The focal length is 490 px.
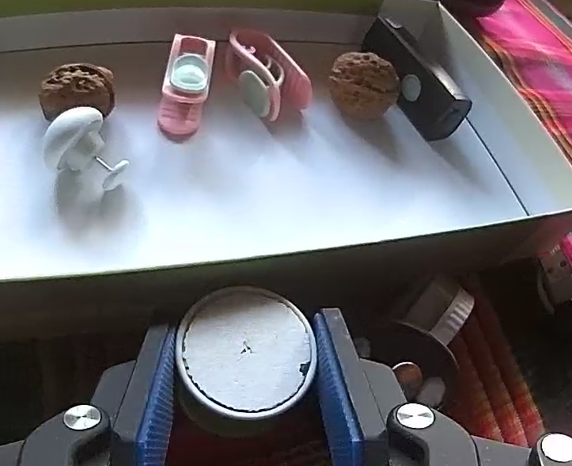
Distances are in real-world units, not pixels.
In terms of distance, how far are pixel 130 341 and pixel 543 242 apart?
164 millimetres

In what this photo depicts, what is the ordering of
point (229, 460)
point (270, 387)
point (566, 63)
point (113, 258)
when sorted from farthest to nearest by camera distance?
point (566, 63) → point (113, 258) → point (229, 460) → point (270, 387)

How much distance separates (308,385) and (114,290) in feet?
0.172

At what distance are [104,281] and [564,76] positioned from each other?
0.363 metres

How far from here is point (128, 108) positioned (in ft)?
0.616

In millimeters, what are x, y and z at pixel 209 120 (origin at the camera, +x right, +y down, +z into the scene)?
(-31, -46, 195)

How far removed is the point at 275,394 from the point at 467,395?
88 millimetres

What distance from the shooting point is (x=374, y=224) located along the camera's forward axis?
18.6 centimetres

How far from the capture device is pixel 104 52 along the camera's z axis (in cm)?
20.3

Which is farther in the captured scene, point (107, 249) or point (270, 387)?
point (107, 249)

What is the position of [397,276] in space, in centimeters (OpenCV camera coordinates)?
(3.7, 1.4, 15.7)

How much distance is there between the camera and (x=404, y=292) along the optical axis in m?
0.148

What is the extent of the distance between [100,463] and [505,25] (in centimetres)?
40.4

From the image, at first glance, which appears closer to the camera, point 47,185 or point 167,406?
point 167,406

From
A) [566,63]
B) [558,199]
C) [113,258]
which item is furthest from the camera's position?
[566,63]

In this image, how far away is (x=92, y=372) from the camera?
13.0 centimetres

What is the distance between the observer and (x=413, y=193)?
0.659 feet

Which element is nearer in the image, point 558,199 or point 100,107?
point 100,107

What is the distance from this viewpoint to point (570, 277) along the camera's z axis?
6.98 inches

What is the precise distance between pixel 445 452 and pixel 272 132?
0.154 metres

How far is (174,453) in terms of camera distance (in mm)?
123

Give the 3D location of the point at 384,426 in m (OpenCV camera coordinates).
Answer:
(0.017, 0.034, 0.079)

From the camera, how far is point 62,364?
0.128 metres
